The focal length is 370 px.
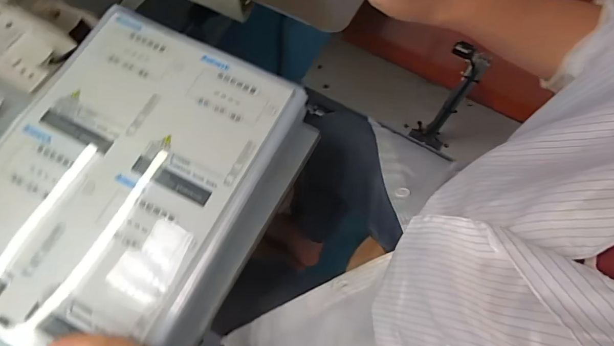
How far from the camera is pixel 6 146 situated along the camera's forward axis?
43.9cm

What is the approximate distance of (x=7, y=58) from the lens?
0.580m

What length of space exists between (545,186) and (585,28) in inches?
11.14

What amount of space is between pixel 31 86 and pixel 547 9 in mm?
707

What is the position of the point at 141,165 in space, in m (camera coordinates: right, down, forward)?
(-0.192, -0.009, 0.433)

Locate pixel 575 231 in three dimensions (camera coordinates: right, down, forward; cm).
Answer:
(14.7, 3.2, 20.4)

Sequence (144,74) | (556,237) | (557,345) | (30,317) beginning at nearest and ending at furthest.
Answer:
(557,345)
(556,237)
(30,317)
(144,74)

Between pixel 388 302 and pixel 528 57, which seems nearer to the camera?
pixel 388 302

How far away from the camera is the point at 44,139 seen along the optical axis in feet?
1.446

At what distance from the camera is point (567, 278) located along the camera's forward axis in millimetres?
186

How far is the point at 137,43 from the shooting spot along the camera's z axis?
0.488 metres

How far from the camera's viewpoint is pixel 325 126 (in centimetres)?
65.9

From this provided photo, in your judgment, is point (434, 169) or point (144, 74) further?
point (434, 169)

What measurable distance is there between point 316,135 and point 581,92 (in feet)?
1.025

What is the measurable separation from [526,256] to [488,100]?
22.26 inches

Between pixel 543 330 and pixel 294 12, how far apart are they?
0.719m

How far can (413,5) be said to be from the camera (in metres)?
0.381

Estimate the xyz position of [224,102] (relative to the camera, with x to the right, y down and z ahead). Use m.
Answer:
(-0.102, -0.087, 0.460)

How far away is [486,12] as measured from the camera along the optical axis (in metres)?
0.397

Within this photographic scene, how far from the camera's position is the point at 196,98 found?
1.515 feet

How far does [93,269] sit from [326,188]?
0.404 metres

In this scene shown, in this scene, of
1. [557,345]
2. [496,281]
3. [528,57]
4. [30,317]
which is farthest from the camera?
[528,57]

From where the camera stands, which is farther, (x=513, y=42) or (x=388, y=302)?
(x=513, y=42)
